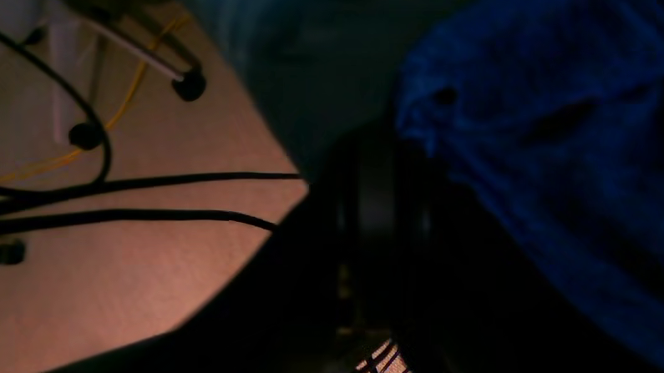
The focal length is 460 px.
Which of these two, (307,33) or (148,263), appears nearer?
(307,33)

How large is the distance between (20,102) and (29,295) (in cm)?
54.8

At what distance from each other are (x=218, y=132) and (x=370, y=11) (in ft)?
3.38

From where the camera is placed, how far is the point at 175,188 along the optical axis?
122.4cm

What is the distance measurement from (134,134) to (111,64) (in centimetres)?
20.8

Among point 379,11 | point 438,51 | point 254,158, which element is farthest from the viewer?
point 254,158

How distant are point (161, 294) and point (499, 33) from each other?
120.5 cm

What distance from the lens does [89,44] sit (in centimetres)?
134.5

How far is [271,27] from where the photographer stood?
0.21m

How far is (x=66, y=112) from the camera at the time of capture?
1299 millimetres

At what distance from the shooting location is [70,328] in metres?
1.33

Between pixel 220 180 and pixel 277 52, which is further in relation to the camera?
pixel 220 180

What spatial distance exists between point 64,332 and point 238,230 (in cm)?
61.4

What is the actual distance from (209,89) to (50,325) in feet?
2.62

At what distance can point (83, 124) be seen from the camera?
4.327 feet

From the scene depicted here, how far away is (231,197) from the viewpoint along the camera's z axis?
115.5cm

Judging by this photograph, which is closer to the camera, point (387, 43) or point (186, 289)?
point (387, 43)

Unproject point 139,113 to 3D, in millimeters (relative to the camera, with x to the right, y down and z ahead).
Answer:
(-496, -190, 1280)

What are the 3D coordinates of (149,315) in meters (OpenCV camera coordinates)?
(-0.454, 0.326, 1.221)

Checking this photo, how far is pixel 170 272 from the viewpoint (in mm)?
1200

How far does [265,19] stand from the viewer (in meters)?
0.21

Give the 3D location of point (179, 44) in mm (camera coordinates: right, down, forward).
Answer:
(-382, -362, 1231)

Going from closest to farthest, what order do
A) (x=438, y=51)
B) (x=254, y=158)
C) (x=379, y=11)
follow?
1. (x=438, y=51)
2. (x=379, y=11)
3. (x=254, y=158)
